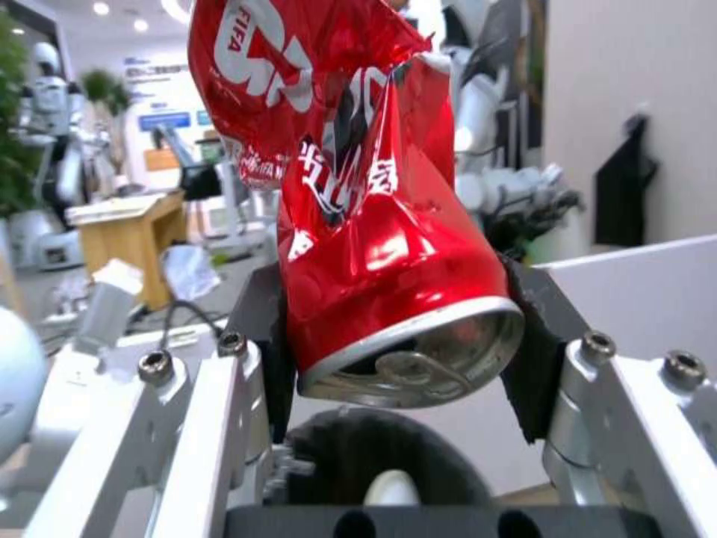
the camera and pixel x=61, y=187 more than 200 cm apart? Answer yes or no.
yes
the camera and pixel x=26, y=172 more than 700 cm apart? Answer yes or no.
no
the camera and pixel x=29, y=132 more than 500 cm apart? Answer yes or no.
no
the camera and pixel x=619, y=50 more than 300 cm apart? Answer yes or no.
no
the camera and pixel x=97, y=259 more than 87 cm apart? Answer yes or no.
yes
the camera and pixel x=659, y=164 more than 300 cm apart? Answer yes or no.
no
